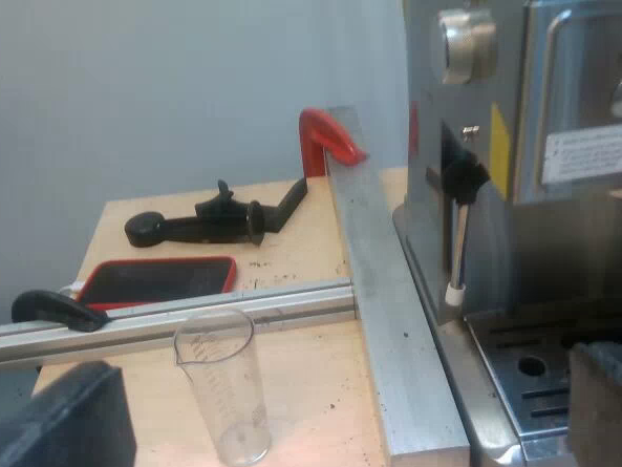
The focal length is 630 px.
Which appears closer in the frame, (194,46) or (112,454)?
(112,454)

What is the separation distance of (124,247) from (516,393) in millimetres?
467

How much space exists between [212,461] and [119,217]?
39.1 centimetres

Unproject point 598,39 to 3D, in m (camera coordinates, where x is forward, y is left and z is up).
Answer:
(0.262, -0.118, 0.079)

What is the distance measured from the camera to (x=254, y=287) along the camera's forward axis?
2.083 feet

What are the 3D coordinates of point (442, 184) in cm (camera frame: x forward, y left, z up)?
(42.5, -8.8, 3.3)

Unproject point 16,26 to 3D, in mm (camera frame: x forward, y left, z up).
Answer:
(808, 363, 255)

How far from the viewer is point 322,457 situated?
1.513 ft

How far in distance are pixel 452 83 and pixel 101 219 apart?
1.781 ft

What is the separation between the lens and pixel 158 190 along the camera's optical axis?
0.91m

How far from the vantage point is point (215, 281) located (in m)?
0.63

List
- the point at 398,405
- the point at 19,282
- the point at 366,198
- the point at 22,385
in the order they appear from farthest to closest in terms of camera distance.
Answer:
the point at 19,282
the point at 366,198
the point at 22,385
the point at 398,405

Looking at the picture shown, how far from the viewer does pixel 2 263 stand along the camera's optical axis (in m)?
0.99

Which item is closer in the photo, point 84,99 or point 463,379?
point 463,379

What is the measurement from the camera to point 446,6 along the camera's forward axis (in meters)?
0.38

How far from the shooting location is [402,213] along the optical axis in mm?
616

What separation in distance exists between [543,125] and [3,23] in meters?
0.74

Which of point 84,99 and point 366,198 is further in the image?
point 84,99

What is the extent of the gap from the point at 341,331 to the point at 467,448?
189mm

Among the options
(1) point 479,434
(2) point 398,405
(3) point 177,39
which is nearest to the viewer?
(1) point 479,434

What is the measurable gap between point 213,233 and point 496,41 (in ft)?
1.48

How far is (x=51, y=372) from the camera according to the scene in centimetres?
56.9

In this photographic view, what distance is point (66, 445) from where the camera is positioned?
97 mm
